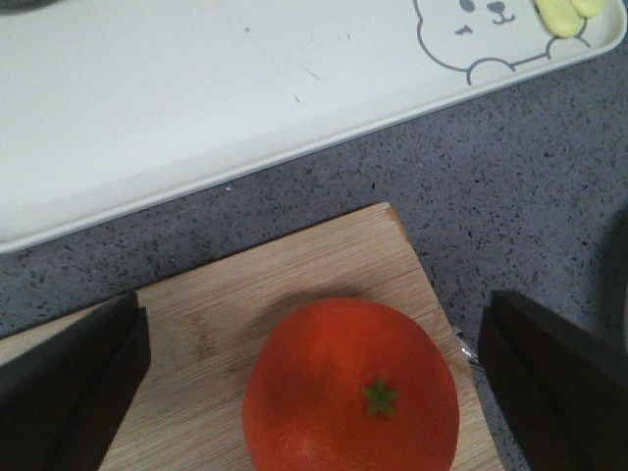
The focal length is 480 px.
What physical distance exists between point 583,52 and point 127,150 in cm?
25.3

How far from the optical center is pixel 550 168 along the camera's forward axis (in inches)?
10.20

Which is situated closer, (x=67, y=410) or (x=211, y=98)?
(x=67, y=410)

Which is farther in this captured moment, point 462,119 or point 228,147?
point 462,119

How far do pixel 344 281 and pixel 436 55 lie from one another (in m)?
0.14

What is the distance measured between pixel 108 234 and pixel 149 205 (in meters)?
0.02

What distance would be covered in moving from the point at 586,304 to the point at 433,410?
0.465 feet

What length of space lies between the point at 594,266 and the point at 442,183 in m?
0.09

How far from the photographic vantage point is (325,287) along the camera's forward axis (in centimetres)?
20.3

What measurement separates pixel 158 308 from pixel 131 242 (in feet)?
0.12

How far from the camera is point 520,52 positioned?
0.28m

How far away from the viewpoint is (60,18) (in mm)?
241

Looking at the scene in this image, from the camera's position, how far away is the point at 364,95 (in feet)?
0.82

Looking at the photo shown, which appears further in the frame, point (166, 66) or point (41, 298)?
point (166, 66)

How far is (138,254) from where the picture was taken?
0.687 ft

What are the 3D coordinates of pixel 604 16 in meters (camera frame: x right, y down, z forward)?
(0.172, -0.117, 0.287)

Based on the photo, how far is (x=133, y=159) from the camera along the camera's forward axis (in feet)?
0.72

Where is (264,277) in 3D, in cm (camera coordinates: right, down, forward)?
(-2.1, 2.6, 20.0)

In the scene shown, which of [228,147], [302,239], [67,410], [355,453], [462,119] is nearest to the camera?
[67,410]

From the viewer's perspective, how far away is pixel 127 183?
0.22 metres

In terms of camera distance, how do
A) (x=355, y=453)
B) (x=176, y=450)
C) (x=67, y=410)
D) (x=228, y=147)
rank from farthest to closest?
(x=228, y=147), (x=176, y=450), (x=355, y=453), (x=67, y=410)

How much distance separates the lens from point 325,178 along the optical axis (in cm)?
23.5

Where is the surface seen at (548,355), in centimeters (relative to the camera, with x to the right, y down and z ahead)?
(3.8, 2.3, 7.9)
